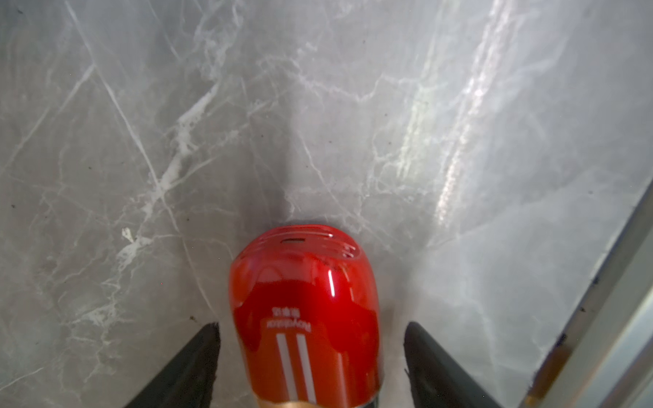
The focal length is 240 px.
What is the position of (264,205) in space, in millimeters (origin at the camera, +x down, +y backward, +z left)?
(0, -102, 27)

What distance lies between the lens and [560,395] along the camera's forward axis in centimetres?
11.6

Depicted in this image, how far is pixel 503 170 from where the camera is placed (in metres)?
0.086

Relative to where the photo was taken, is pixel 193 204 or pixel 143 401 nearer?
pixel 143 401

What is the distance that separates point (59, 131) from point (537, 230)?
0.199 m

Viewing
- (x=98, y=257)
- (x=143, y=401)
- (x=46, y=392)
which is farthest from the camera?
(x=46, y=392)

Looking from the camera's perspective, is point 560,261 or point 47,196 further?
point 47,196

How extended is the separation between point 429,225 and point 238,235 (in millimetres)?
80

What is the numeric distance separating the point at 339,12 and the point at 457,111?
4.8cm

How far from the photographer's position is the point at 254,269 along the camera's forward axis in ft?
0.271

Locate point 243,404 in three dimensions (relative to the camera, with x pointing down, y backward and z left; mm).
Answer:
(114, -149, 51)

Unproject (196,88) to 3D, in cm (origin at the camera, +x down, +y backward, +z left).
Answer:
(-4.1, -8.9, 4.9)

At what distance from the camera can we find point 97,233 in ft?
0.392

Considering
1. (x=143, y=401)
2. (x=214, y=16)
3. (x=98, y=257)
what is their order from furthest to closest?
(x=98, y=257) > (x=214, y=16) > (x=143, y=401)

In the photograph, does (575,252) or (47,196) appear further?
(47,196)

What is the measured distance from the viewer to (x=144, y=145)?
0.327ft

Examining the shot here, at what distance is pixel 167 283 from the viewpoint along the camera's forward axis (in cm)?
12.4

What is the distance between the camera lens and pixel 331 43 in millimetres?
79

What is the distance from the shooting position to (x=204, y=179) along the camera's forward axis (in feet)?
0.332

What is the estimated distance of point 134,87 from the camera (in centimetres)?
9.2

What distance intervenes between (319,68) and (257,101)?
0.082 feet

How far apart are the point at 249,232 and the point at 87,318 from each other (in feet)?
0.426

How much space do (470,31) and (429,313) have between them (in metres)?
0.098
